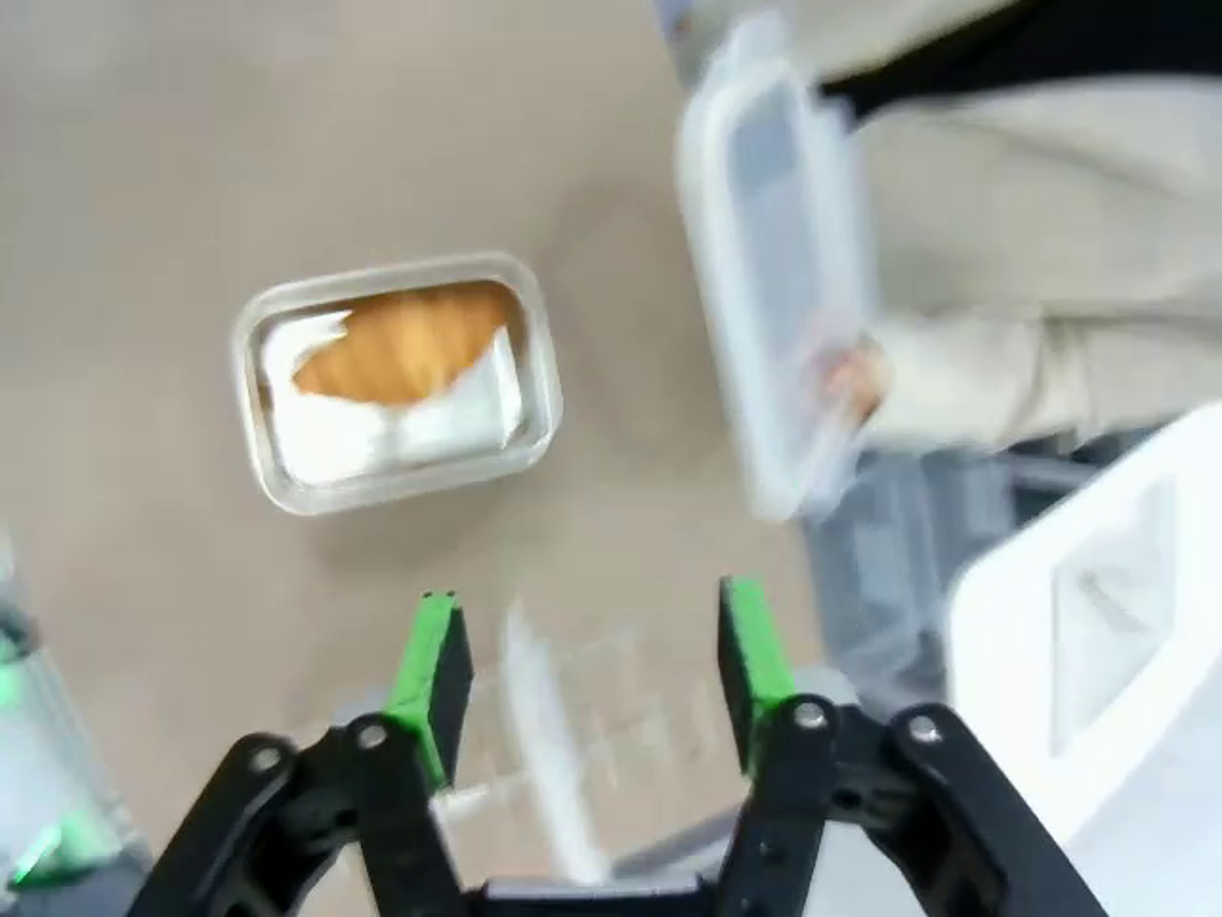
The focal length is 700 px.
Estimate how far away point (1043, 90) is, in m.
0.309
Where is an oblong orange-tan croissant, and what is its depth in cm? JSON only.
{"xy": [409, 342], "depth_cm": 40.0}
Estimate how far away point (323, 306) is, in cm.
40.9
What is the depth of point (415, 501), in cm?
45.6
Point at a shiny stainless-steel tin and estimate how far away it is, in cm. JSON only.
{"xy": [308, 297], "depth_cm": 38.9}
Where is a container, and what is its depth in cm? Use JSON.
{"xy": [506, 392], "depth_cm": 47.3}
